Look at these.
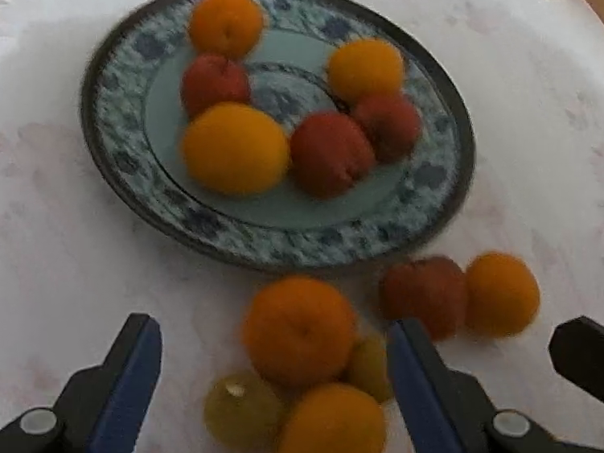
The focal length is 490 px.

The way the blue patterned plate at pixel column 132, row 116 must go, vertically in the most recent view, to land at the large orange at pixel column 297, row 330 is down.
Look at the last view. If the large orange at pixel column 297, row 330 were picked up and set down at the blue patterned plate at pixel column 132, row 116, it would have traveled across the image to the left.
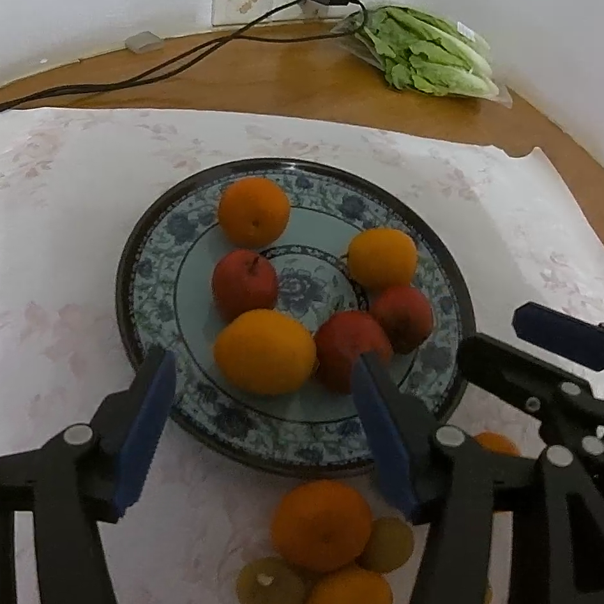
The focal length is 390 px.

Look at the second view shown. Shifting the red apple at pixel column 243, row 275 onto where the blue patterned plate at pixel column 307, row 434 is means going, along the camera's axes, 2.6 cm right, 6.4 cm down and 1.4 cm back.
